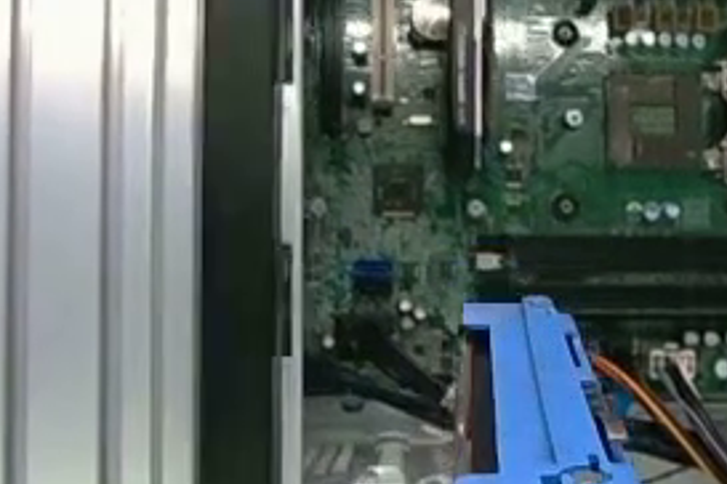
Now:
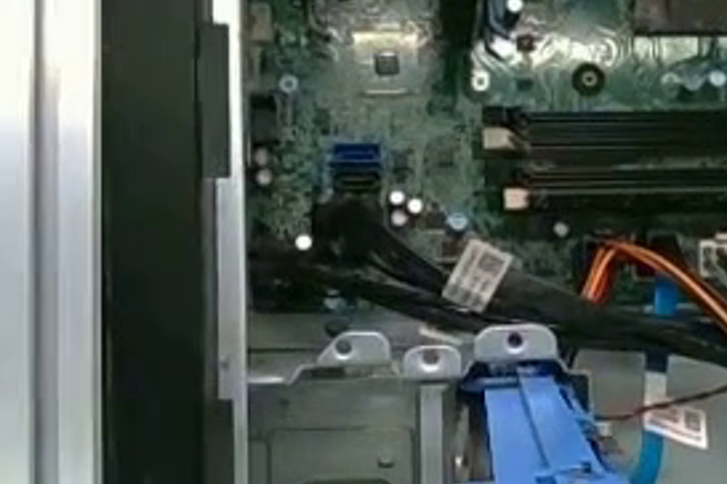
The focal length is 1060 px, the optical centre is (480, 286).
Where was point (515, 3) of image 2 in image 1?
[507, 143]
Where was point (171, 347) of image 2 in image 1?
[248, 483]
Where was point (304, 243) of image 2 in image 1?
[329, 342]
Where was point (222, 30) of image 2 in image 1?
[286, 248]
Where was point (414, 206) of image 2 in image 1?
[419, 313]
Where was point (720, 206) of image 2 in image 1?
[669, 317]
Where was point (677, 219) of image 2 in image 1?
[636, 324]
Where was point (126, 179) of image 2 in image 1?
[217, 361]
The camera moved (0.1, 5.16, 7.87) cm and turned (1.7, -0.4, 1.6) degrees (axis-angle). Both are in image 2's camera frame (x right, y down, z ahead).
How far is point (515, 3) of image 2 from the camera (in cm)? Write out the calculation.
In image 1: (507, 143)
Lens distortion: small
With the camera's turn undone = (507, 143) rotated by (-1.7, 0.4, -1.6) degrees = (511, 174)
Shift in y = 174 - 3 = 171 px
Pixels from centre = 174 - 286 = -112 px
Depth = (focal length * move down - pixels from centre * move ahead) / shift = (1060 * 5.16 - (-112) * 7.87) / 171 = (5469.6 - (-881.44)) / 171 = 6351.04 / 171 = 37.1 cm
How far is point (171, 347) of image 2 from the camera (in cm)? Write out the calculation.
In image 1: (248, 483)
Lens distortion: small
With the camera's turn undone = (248, 483) rotated by (-1.7, 0.4, -1.6) degrees = (260, 522)
Shift in y = 522 - 347 = 175 px
Pixels from centre = 522 - 286 = 236 px
Depth = (focal length * move down - pixels from centre * move ahead) / shift = (1060 * 5.16 - 236 * 7.87) / 175 = (5469.6 - 1857.32) / 175 = 3612.28 / 175 = 20.6 cm
